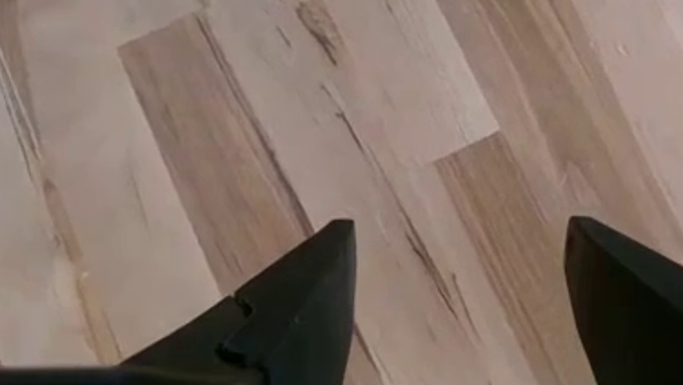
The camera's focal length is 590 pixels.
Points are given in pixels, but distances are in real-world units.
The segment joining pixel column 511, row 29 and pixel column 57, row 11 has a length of 7.7 inches.
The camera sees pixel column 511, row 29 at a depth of 9.6 inches.
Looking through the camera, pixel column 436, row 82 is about 9.7 inches away.
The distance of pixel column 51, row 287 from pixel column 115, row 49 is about 4.0 inches.
